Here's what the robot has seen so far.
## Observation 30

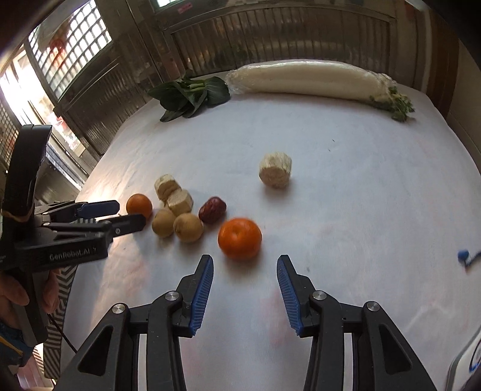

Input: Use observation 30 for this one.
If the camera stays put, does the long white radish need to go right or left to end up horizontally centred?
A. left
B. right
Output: A.
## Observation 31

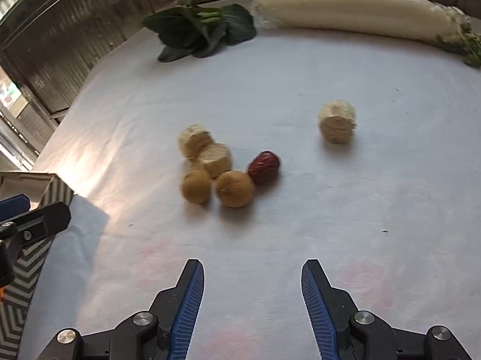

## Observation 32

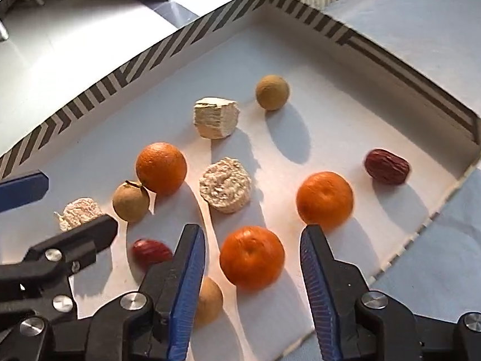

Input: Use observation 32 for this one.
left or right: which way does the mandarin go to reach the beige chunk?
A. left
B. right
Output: A.
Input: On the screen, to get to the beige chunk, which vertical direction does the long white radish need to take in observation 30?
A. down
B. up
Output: A.
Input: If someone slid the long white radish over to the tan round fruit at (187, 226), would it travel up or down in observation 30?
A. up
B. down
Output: B.
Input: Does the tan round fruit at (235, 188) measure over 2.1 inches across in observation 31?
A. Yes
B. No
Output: B.
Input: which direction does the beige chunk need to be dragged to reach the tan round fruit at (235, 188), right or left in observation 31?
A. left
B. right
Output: A.
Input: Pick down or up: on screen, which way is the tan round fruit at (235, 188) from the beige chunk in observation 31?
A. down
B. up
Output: A.
